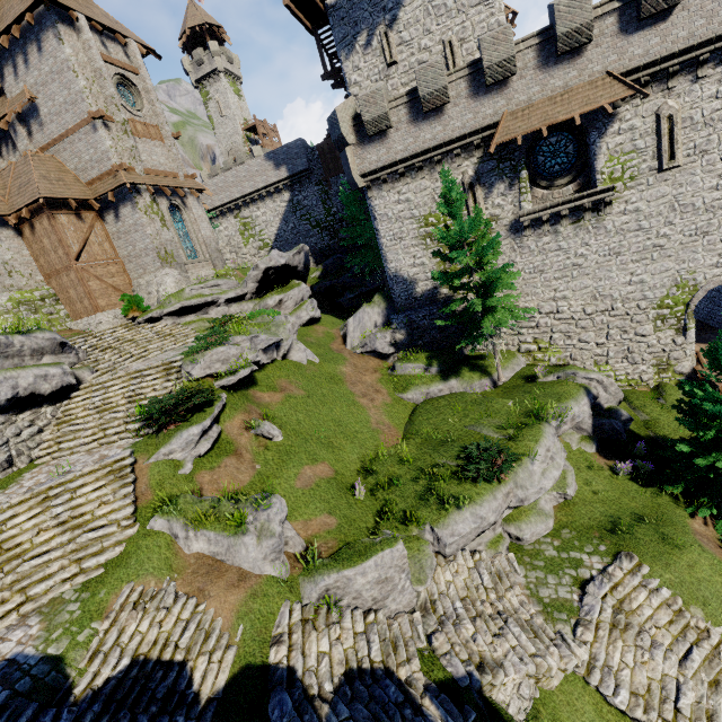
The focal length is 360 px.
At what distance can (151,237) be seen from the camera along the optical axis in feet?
73.4

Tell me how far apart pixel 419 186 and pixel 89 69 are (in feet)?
65.6

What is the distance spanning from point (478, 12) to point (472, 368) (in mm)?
20330

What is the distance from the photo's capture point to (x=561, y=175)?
18.5m

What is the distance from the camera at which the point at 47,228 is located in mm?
20375

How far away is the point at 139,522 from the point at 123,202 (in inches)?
797

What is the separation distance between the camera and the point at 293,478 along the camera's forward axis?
13.0 m

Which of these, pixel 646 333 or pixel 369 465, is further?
pixel 646 333

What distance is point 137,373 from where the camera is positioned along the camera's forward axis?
15.1 metres

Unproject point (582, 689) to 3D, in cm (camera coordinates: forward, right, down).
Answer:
(940, 577, 856)

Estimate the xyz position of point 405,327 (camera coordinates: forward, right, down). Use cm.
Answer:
(2208, 273, -204)

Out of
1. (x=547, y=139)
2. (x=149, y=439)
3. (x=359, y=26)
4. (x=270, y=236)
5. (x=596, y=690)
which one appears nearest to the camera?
(x=596, y=690)

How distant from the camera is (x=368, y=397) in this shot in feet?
63.4

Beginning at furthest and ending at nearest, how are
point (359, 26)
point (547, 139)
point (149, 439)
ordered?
point (359, 26) → point (547, 139) → point (149, 439)

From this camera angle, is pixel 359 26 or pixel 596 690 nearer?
pixel 596 690

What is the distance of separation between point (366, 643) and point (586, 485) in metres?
10.5

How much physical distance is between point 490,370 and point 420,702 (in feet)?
47.9

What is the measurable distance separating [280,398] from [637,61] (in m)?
21.2

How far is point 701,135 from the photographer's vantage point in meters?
15.9

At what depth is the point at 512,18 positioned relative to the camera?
21828mm

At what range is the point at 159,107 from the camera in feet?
78.9

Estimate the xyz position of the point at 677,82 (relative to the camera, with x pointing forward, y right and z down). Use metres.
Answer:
(15.39, 13.49, -11.86)

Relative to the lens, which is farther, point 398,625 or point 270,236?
point 270,236
